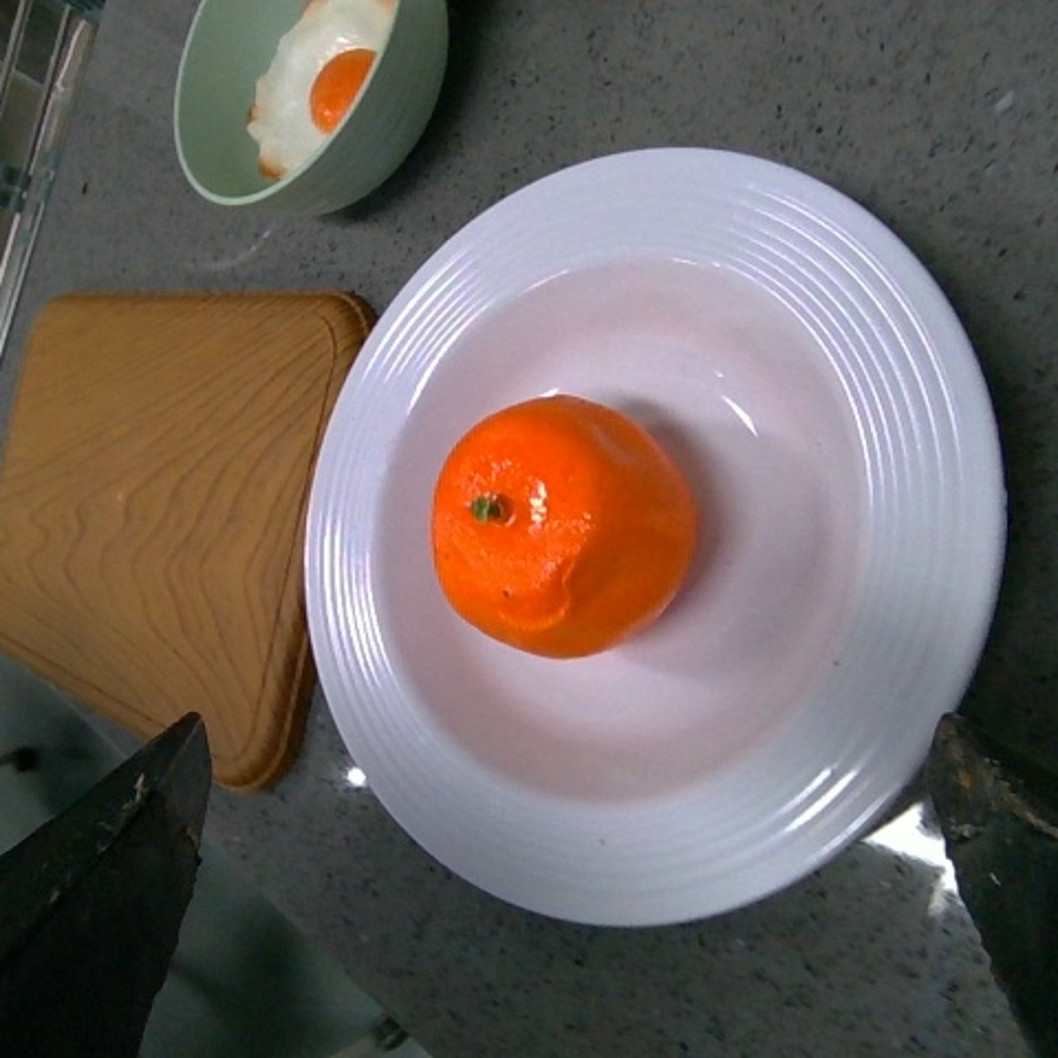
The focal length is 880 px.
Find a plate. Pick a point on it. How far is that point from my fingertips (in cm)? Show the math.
Where the fingertips would meet: at (547, 737), depth ≈ 10.0 cm
Plate: at (876, 355), depth ≈ 20.8 cm
Forward = object depth − fingertip depth = 20.8 − 10.0 = 10.8 cm
Right of the fingertips ≈ 8.7 cm
Down from the fingertips ≈ -6.6 cm
Distance = √(forward² + right² + down²) = √(10.8² + 8.7² + (-6.6)²) = 15.4 cm
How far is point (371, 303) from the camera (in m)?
0.367
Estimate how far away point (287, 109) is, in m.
0.378
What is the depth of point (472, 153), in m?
0.344
